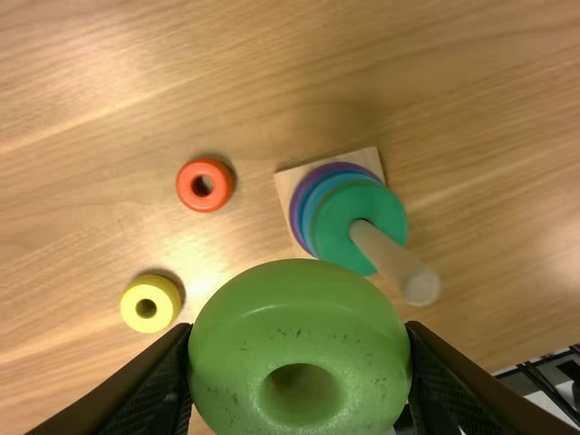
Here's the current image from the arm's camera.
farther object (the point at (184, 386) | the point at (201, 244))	point at (201, 244)
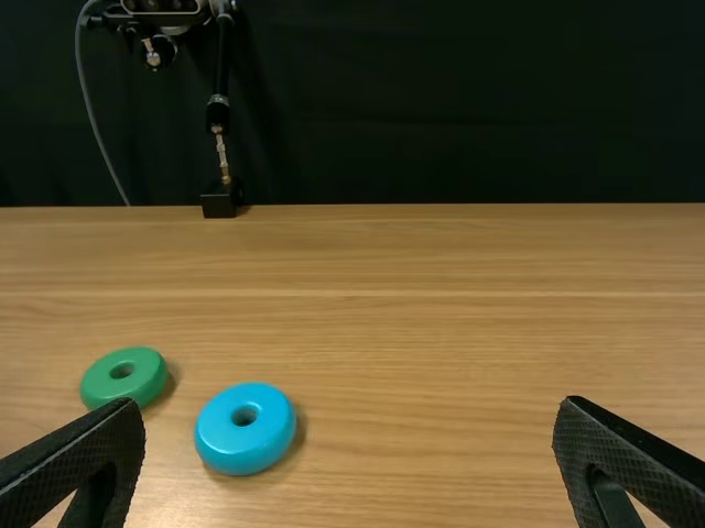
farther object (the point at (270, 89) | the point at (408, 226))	point at (270, 89)
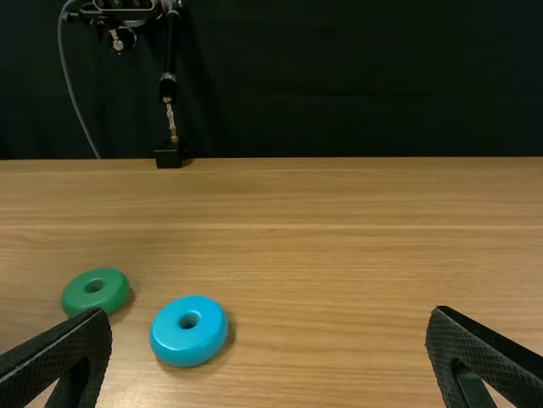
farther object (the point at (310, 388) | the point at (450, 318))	point at (310, 388)
